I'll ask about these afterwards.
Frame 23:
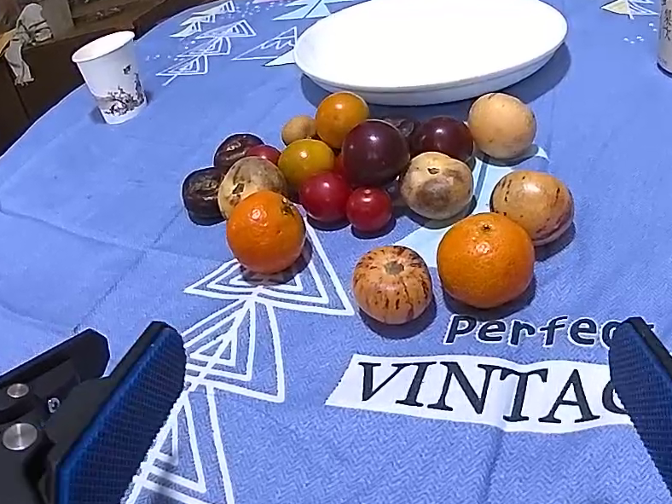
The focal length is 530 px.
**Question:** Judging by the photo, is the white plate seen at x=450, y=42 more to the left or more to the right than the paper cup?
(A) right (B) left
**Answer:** (A)

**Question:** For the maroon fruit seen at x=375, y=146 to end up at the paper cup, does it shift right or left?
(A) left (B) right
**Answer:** (A)

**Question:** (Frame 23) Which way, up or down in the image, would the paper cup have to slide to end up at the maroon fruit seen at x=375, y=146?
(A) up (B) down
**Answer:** (B)

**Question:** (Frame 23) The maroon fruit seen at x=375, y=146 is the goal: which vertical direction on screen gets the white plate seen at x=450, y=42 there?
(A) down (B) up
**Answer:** (A)

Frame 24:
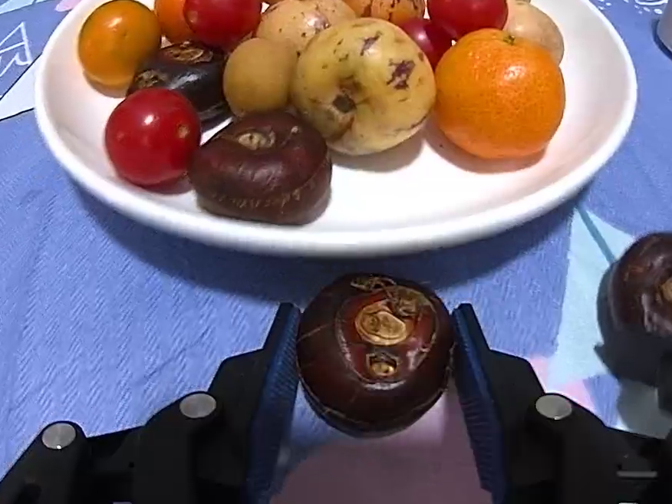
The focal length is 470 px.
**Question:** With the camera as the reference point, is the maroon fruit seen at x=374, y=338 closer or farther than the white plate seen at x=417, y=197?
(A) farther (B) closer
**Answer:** (B)

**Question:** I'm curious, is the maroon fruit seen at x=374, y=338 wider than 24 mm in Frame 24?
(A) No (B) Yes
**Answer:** (B)

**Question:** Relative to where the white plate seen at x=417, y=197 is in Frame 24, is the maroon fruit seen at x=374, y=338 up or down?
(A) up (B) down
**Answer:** (B)

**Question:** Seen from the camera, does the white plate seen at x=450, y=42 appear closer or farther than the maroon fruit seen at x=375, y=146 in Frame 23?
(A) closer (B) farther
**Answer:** (B)

